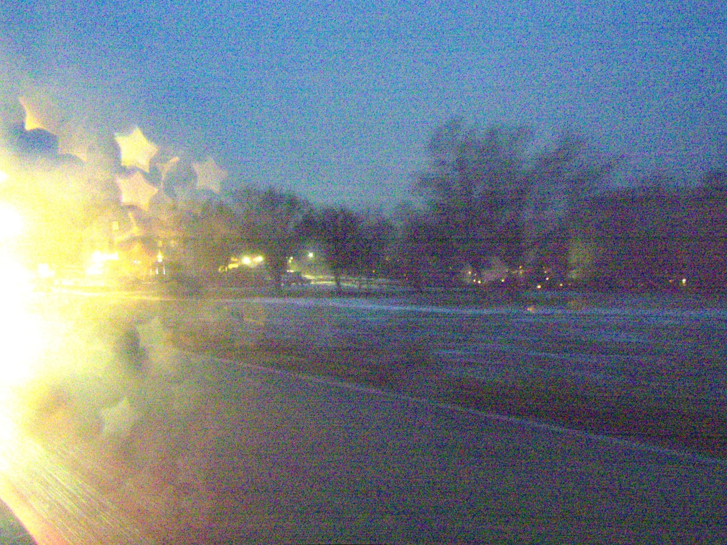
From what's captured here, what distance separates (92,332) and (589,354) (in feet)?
39.8

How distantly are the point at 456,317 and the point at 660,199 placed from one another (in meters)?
62.9

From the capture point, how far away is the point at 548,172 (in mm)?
21659

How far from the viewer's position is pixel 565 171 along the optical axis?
2119 centimetres

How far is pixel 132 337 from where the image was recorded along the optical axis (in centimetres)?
1100

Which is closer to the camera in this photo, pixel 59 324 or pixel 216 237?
pixel 59 324

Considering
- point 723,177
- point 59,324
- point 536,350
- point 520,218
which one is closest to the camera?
point 536,350

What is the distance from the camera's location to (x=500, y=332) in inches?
415

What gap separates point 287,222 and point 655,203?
53.4 m

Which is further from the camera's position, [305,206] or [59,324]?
[305,206]

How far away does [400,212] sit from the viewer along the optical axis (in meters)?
24.6

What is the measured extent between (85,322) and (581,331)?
1467 centimetres

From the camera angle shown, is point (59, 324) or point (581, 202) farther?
point (581, 202)

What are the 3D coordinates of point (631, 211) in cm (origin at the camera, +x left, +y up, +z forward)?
(-3730, 828, 6502)

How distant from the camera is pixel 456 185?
803 inches

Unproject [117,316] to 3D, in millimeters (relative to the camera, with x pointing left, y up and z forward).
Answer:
(9151, -1598, 16464)

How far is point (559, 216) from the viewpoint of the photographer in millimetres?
21922

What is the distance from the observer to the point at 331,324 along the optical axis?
12368 mm

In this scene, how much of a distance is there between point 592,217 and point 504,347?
16.5 metres

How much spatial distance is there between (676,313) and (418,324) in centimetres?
875

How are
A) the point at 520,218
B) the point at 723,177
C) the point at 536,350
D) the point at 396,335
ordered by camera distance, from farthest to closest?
the point at 723,177 → the point at 520,218 → the point at 396,335 → the point at 536,350

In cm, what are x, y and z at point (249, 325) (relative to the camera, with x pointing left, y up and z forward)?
(316, -144, 1242)

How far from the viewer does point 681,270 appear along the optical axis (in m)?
63.9
